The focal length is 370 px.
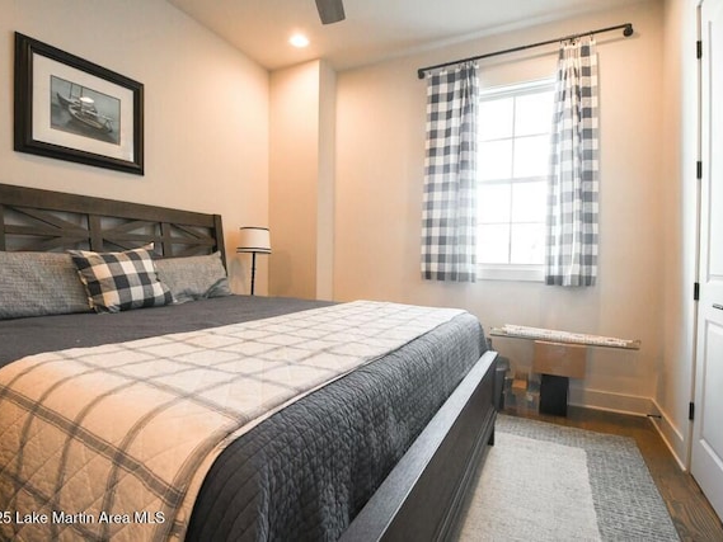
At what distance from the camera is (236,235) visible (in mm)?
3345

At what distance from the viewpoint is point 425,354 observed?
1.27m

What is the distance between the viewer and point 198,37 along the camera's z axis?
2.96 metres

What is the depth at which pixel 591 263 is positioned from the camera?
2564 mm

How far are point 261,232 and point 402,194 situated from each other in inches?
50.5

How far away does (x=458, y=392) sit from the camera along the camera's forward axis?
1466 millimetres

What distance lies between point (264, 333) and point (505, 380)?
6.37 ft

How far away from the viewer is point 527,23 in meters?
2.81

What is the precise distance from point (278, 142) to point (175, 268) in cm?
174

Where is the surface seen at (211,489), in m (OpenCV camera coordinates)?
(-0.22, 0.33, 0.55)

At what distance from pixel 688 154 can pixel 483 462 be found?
78.5 inches

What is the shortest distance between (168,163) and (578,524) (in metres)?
3.22

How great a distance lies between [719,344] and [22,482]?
2406 mm

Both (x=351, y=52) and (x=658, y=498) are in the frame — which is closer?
(x=658, y=498)

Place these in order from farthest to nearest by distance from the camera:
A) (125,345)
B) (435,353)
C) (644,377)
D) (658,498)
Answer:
(644,377), (658,498), (435,353), (125,345)

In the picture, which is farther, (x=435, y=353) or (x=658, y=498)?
(x=658, y=498)

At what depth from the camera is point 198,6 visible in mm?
2764

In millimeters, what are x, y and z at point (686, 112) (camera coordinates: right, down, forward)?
(1802, -880, 1999)

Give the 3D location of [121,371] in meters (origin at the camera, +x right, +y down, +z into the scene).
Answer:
(-0.55, 0.23, 0.86)

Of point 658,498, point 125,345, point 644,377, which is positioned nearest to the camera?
point 125,345

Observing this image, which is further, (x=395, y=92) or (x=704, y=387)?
(x=395, y=92)

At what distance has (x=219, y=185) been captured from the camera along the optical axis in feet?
10.4

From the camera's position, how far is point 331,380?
872 millimetres
